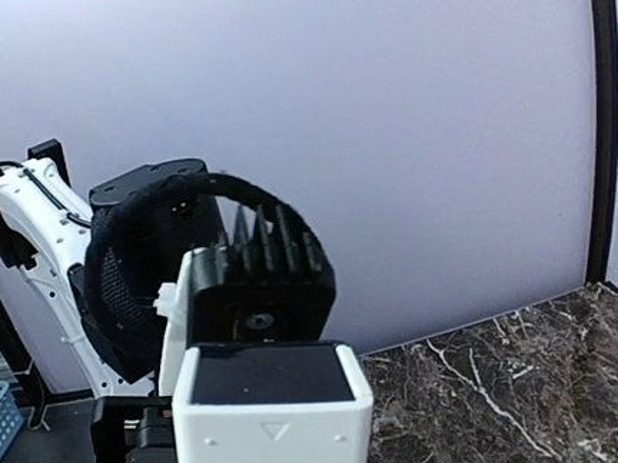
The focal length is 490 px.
Which is the more faraway one, the spot at pixel column 252, row 442 or the spot at pixel column 415, row 303?
spot at pixel column 415, row 303
Of the spot at pixel column 60, row 13 and the spot at pixel column 489, row 193, is the latter farther from the camera? Return a boolean.
True
distance from camera to the spot at pixel column 578, row 135? In centimetres, please. Digits only.
71.6
Could you figure out which of the spot at pixel column 415, row 285 and the spot at pixel column 72, row 286 is farther away?
spot at pixel column 415, row 285
Could you work out the distance between the spot at pixel column 415, row 285 and the spot at pixel column 60, row 13? In centimetres, please. Digits only.
63.3
